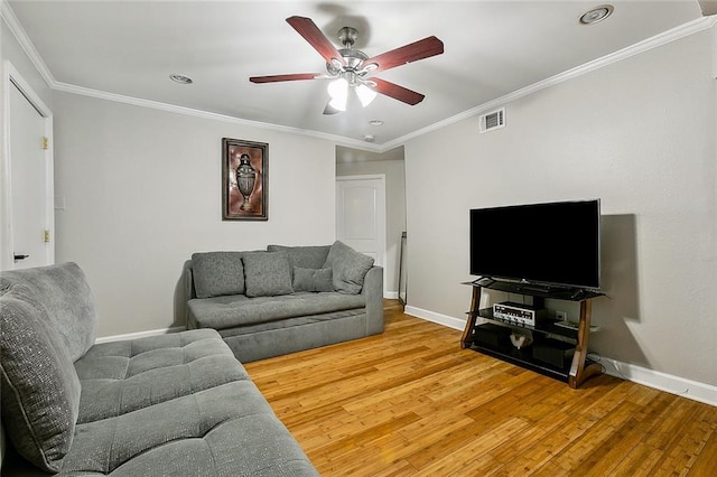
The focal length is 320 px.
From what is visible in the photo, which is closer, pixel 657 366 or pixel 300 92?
pixel 657 366

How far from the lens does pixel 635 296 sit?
243 centimetres

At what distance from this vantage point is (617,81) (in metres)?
2.51

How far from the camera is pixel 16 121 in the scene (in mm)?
2238

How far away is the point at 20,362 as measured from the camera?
2.76ft

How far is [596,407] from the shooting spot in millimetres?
2094

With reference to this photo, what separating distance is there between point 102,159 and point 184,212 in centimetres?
87

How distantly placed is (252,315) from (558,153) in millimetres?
3078

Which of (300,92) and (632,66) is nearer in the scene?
(632,66)

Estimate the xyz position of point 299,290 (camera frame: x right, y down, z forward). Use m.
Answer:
(-0.68, 0.61, 3.77)

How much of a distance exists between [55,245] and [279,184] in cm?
230

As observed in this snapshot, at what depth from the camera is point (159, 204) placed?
3.51 metres

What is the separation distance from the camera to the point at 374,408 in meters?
2.09

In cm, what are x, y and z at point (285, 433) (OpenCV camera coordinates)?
(-24, 64, 107)

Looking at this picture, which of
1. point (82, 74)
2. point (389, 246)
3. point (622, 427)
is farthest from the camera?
point (389, 246)

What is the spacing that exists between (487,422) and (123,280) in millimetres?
3537

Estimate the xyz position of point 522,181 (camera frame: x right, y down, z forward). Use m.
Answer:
(1.60, -0.55, 3.17)

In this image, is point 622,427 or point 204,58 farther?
point 204,58

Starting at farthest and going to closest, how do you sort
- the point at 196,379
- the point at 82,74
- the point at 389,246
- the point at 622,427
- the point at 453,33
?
1. the point at 389,246
2. the point at 82,74
3. the point at 453,33
4. the point at 622,427
5. the point at 196,379

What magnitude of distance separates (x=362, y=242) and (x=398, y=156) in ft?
5.27

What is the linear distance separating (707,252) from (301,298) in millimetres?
3127

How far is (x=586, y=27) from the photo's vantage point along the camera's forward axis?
7.10 ft

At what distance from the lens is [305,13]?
202 cm
